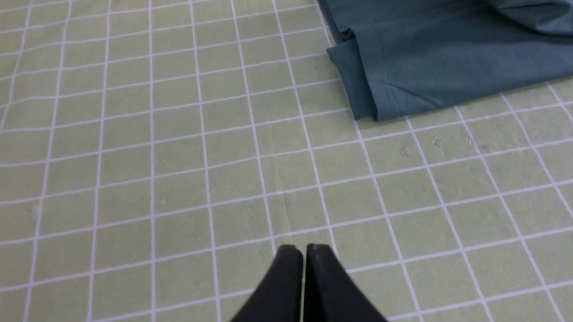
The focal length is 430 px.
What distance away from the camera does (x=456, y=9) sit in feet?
1.554

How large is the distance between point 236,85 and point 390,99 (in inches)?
6.15

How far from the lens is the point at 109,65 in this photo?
47.2cm

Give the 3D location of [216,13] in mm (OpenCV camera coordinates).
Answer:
(-81, -172, 509)

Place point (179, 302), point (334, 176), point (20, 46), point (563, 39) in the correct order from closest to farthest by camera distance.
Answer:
1. point (179, 302)
2. point (334, 176)
3. point (563, 39)
4. point (20, 46)

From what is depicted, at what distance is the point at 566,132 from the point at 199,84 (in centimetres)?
35.2

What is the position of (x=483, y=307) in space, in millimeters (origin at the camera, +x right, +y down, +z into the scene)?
(143, 107, 311)

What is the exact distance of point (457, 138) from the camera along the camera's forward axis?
393mm

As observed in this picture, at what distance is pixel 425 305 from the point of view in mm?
314

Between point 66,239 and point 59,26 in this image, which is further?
point 59,26

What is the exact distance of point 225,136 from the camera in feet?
1.347

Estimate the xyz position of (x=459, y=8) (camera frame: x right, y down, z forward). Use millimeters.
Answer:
(189, -167, 474)

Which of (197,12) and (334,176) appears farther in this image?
(197,12)

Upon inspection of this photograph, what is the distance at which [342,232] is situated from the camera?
0.350 meters

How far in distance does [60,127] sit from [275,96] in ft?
0.693

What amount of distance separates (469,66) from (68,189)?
0.390 metres

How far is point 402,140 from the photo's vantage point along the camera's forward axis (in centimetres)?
39.5

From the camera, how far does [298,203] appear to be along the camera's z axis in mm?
367

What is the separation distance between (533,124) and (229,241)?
29.4 centimetres

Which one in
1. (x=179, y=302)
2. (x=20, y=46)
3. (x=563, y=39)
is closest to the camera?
(x=179, y=302)

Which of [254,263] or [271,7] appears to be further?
[271,7]

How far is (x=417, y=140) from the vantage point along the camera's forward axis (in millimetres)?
394

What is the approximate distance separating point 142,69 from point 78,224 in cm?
18.1
